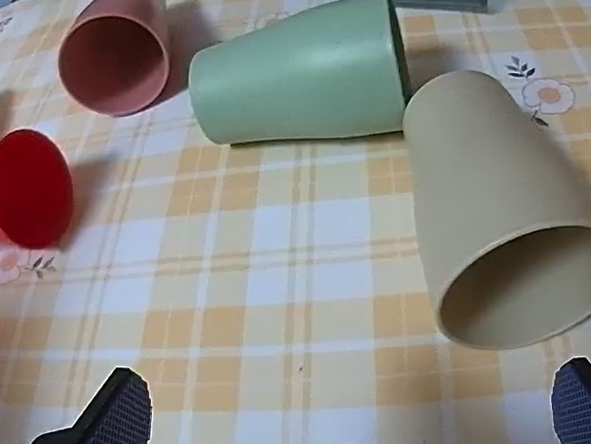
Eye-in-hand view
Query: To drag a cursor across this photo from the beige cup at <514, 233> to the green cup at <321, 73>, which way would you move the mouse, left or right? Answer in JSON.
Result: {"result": "left"}
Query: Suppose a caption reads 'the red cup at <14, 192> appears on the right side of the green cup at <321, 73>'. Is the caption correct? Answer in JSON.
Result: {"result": "no"}
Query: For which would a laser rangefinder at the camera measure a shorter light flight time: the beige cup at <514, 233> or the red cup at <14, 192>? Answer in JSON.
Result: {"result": "the beige cup"}
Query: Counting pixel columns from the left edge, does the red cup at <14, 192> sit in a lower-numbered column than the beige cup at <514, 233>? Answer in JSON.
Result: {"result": "yes"}
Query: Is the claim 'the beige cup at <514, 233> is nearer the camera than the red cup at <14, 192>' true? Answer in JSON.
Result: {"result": "yes"}
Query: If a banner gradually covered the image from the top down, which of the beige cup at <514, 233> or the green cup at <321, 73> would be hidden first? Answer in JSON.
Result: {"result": "the green cup"}
